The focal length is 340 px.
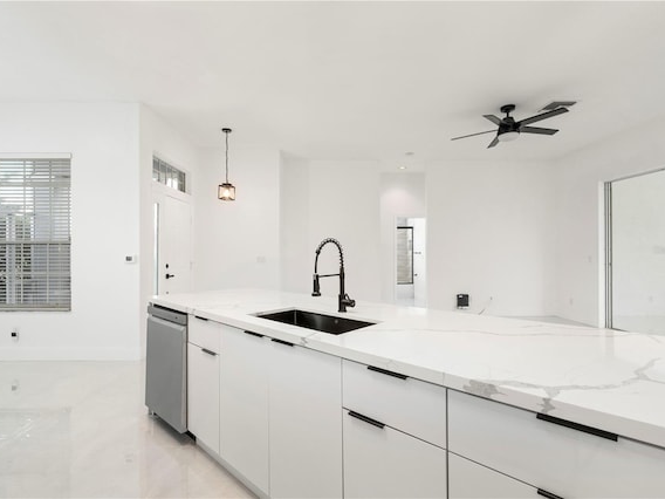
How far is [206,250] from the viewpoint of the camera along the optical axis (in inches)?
211

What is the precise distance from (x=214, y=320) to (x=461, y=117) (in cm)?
394

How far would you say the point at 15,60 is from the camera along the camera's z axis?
2848 mm

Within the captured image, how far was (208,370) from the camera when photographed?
181cm

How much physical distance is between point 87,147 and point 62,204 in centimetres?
70

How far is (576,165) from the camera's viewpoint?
580 centimetres

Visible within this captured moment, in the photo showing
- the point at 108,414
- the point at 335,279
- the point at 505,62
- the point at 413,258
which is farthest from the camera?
the point at 413,258

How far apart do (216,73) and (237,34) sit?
2.18 ft

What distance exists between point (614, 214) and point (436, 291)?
294cm

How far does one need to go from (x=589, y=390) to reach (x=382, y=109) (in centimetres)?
376

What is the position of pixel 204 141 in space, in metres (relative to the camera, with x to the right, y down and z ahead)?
(-1.95, -1.64, 5.02)

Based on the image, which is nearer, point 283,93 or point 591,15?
point 591,15

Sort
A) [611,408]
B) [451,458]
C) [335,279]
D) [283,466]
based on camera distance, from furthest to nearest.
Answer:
[335,279] > [283,466] > [451,458] > [611,408]

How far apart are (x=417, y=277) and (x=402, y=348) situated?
24.8ft

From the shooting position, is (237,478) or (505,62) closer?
(237,478)

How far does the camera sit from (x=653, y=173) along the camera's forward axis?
16.6 feet

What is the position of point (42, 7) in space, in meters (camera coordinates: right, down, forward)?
(-2.01, -1.68, 2.26)

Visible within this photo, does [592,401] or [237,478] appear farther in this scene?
[237,478]

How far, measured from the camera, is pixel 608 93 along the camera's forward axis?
12.0 feet

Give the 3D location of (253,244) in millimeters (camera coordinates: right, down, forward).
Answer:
(-1302, -86, 5456)

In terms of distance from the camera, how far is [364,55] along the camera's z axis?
2865mm

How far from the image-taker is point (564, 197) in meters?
6.07

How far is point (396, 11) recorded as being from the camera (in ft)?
7.73
